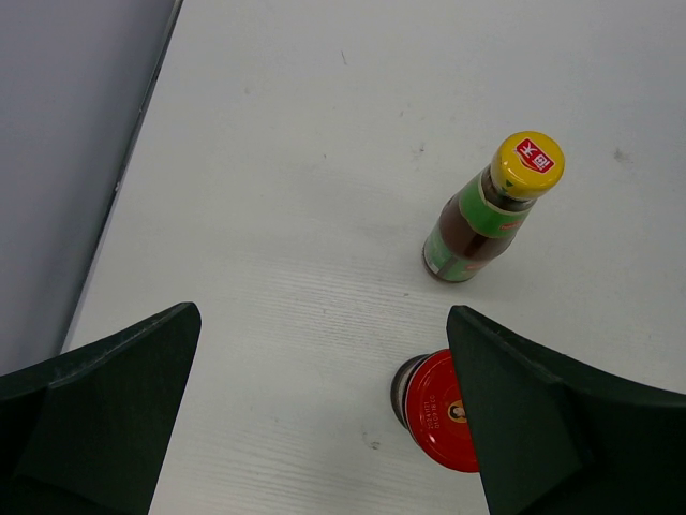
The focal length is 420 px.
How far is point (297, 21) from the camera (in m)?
0.454
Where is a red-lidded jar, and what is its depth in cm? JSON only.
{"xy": [424, 388], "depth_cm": 22.7}
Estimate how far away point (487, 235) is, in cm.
25.1
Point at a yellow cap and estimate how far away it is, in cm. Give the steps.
Position in the image: (527, 165)
Edges: (503, 189), (552, 140)
Span in the image = sqrt((552 - 503)^2 + (189 - 140)^2) = 69 px
Real span ≈ 3.2 cm
Depth = focal length * real span / span in the image = 420 * 3.2 / 69 = 19.5 cm
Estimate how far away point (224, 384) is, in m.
0.361
